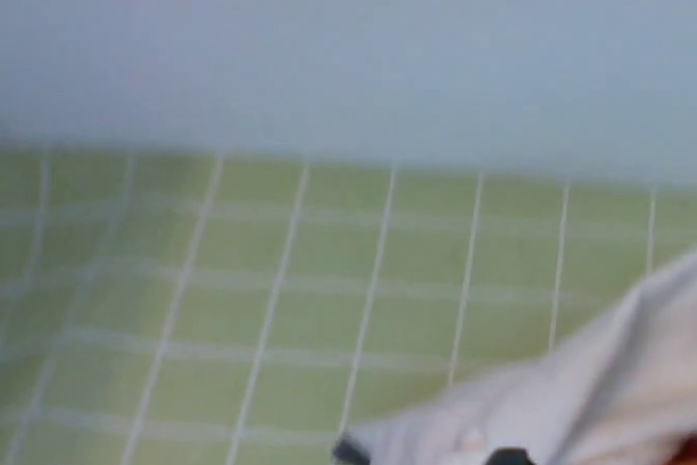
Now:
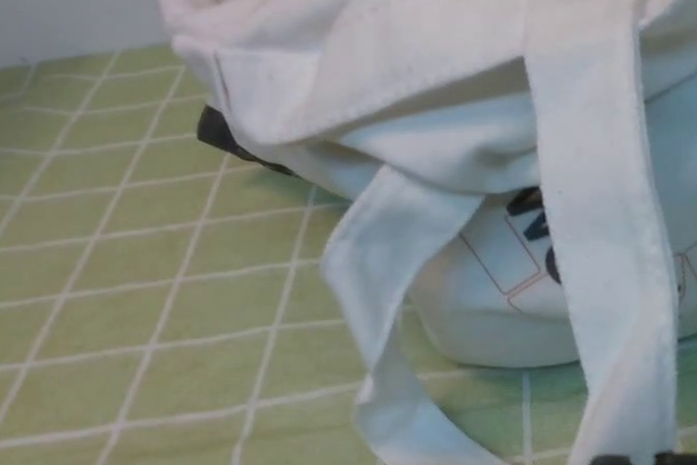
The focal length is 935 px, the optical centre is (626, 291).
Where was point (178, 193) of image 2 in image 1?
[297, 435]
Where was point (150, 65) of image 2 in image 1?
[263, 181]
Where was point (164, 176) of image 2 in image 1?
[282, 400]
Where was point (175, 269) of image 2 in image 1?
out of view
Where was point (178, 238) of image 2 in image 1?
out of view
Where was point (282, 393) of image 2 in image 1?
out of view
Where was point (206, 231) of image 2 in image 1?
out of view
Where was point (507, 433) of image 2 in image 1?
out of view
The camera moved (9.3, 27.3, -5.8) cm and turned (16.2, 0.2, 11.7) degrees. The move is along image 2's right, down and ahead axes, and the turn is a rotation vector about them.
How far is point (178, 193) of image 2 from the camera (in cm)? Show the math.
In image 1: (297, 435)
Lens distortion: small
With the camera's turn undone = (297, 435) rotated by (-16.2, -0.2, -11.7) degrees = (328, 799)
Disparity in y = 799 - 193 = 606 px
Pixels from centre = 799 - 291 = 508 px
Depth = (focal length * move down - pixels from centre * move ahead) / disparity = (935 * 27.3 - 508 * (-5.8)) / 606 = (25525.5 - (-2946.4)) / 606 = 28471.9 / 606 = 47.0 cm
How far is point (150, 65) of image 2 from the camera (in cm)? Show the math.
In image 1: (263, 181)
Lens distortion: small
With the camera's turn undone = (263, 181) rotated by (-16.2, -0.2, -11.7) degrees = (265, 524)
Disparity in y = 524 - 65 = 459 px
Pixels from centre = 524 - 291 = 233 px
Depth = (focal length * move down - pixels from centre * move ahead) / disparity = (935 * 27.3 - 233 * (-5.8)) / 459 = (25525.5 - (-1351.4)) / 459 = 26876.9 / 459 = 58.6 cm
